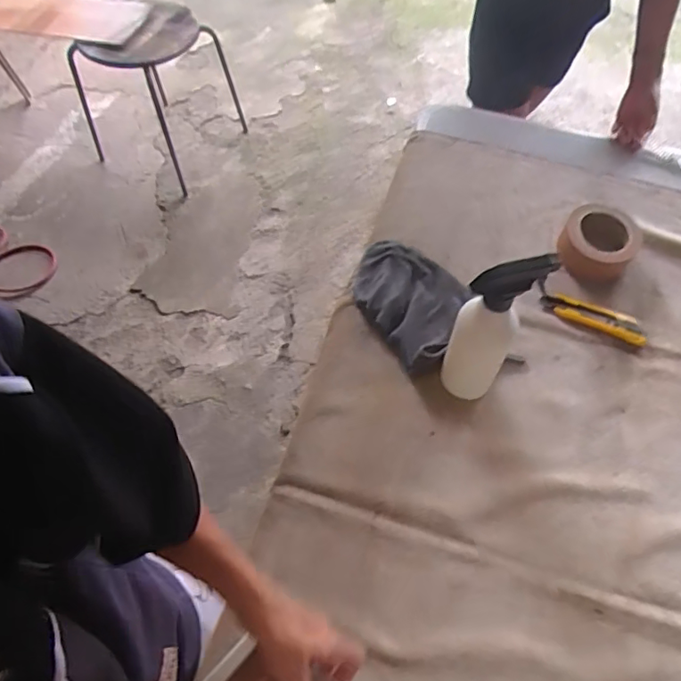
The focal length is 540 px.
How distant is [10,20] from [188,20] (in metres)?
0.611

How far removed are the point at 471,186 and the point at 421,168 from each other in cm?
9.3

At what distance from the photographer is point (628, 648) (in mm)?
565

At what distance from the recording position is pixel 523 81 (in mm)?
1181

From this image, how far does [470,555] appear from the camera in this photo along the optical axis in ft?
2.014

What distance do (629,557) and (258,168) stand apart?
1.841 metres

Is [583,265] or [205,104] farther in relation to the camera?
[205,104]

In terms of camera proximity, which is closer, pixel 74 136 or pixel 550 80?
pixel 550 80

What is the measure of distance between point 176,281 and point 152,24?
76.4cm

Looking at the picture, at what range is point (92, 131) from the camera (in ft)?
7.028

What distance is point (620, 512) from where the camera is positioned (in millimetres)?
636

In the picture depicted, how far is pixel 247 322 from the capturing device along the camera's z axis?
1712 millimetres

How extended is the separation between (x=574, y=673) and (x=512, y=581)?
0.099 meters

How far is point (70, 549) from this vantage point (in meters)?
0.306

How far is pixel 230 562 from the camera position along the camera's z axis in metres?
0.426

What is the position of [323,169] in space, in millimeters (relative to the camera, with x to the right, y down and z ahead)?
(-65, -641, 2033)

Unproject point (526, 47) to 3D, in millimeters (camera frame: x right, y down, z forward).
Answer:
(385, -607, 1122)

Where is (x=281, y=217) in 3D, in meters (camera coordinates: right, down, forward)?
(-0.209, -0.435, 1.908)

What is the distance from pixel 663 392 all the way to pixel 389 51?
2.226 m

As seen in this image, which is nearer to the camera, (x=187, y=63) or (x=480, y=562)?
(x=480, y=562)

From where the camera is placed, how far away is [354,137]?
7.128 ft

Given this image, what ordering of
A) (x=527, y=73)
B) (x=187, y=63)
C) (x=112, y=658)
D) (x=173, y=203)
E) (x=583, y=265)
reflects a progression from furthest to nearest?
(x=187, y=63) > (x=173, y=203) > (x=527, y=73) > (x=583, y=265) > (x=112, y=658)

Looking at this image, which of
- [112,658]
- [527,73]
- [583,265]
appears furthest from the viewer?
[527,73]
